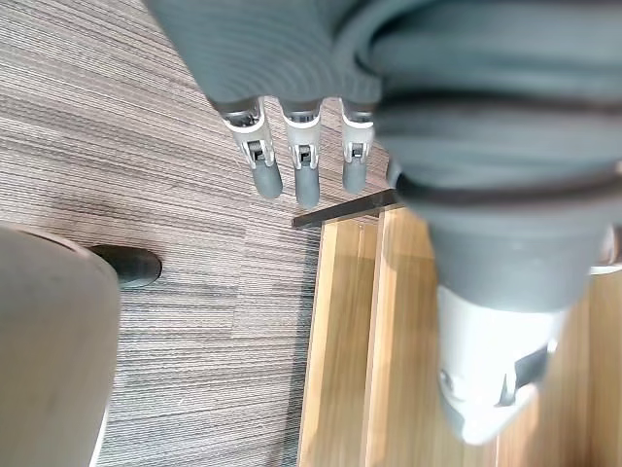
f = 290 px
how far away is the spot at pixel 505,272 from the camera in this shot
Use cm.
Maybe 6.1 centimetres.
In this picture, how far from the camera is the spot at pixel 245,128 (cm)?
About 13.2 centimetres.
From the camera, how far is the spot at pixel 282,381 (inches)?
Estimated at 24.2 inches.
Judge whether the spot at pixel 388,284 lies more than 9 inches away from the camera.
yes
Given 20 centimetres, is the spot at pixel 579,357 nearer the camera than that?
no
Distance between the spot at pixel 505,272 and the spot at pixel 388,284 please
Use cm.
Best guess: 35.3 centimetres.
